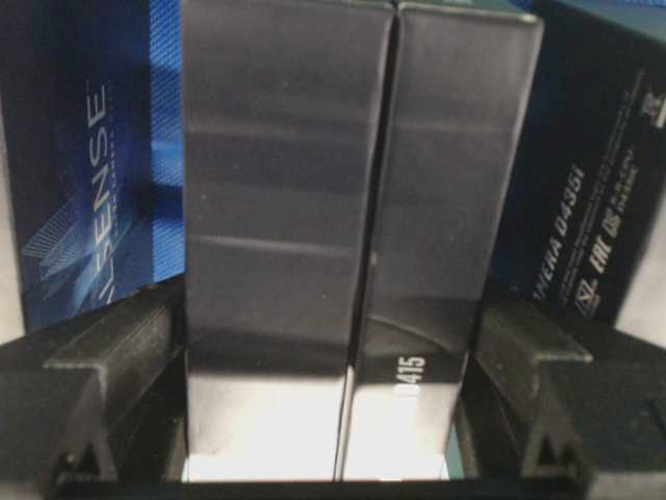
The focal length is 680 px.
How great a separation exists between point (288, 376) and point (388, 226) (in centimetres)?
3.3

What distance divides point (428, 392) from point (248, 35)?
6.7cm

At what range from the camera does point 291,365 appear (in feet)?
0.375

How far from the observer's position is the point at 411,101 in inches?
3.58

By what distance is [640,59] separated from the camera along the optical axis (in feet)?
0.356

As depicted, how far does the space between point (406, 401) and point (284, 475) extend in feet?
0.093

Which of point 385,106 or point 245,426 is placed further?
point 245,426

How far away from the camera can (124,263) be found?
0.175 meters

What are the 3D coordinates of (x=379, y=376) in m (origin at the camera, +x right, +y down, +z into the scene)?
(0.009, 0.020, 0.117)

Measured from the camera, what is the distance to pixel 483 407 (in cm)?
12.5

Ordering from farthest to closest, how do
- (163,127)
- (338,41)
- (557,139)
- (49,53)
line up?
(163,127) > (557,139) > (49,53) > (338,41)

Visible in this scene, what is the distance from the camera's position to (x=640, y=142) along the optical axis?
4.21 inches

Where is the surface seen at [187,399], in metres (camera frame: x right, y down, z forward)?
(-0.025, 0.025, 0.120)

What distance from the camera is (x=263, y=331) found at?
111mm

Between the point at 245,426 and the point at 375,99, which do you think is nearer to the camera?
the point at 375,99

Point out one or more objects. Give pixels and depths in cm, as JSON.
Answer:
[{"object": "dark boxes", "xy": [364, 208], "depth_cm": 10.0}]

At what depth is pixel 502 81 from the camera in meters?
0.089

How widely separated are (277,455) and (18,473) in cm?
5.4
